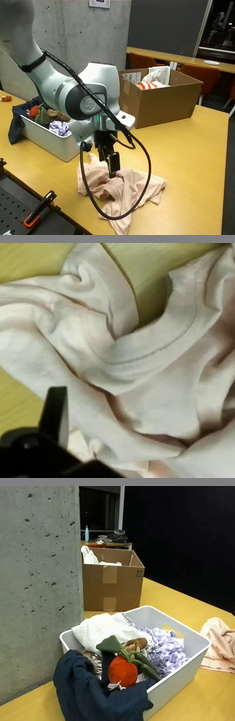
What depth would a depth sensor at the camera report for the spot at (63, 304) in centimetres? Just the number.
30.9
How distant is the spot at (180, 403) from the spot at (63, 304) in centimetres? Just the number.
11.3
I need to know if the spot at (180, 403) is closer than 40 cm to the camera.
yes
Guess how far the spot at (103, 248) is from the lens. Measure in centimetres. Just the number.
30.3
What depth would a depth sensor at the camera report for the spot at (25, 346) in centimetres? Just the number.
31.5
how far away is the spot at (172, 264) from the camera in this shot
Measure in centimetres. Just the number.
30.0
